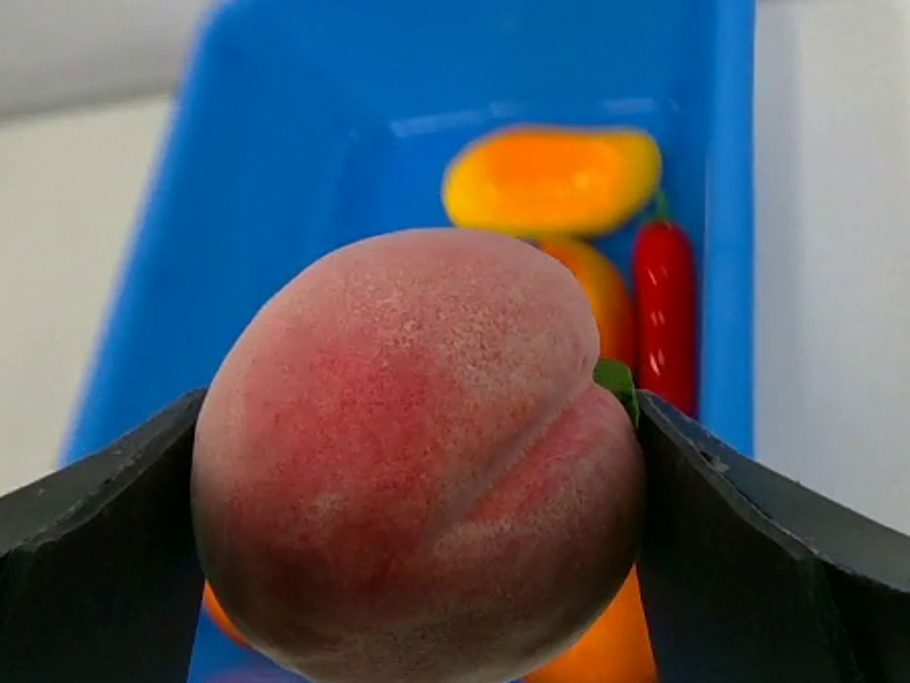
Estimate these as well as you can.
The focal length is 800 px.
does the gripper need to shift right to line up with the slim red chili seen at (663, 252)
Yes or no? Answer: yes
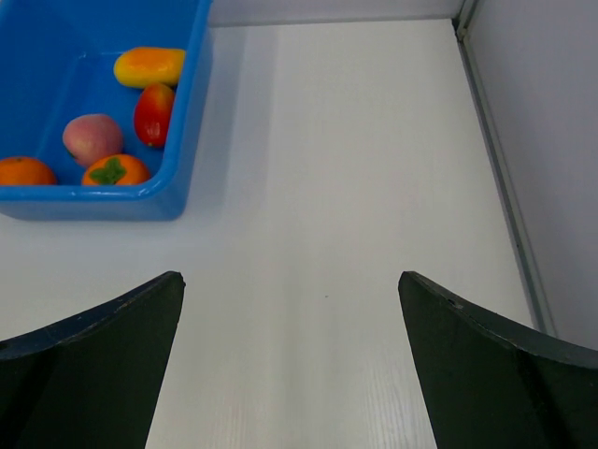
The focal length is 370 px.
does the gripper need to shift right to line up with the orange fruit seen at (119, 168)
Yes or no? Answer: no
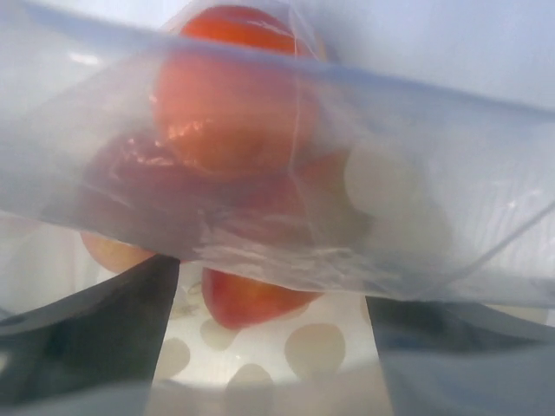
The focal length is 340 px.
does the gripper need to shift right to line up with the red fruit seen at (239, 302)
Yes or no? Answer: no
